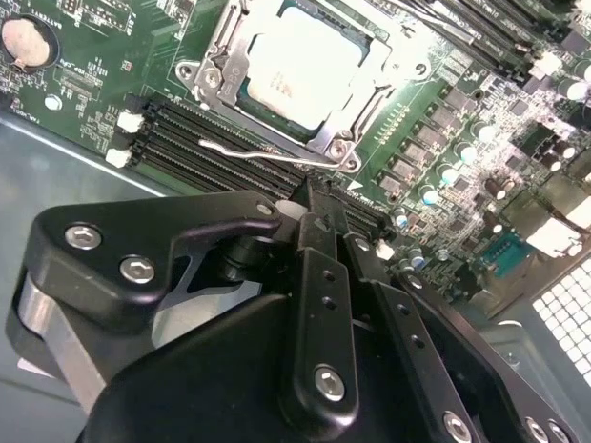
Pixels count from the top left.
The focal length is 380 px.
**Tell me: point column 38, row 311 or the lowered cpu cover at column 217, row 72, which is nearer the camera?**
point column 38, row 311

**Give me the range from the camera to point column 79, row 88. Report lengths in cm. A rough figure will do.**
approximately 18 centimeters

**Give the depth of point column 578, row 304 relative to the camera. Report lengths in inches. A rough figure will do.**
approximately 7 inches

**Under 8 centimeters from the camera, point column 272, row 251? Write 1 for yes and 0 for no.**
0

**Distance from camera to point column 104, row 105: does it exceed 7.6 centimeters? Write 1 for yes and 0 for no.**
1

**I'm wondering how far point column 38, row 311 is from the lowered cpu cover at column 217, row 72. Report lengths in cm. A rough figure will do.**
approximately 13 centimeters

